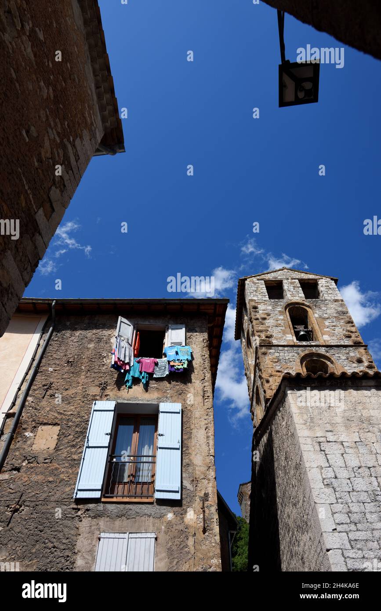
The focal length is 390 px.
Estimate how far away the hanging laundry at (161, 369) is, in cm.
811.7
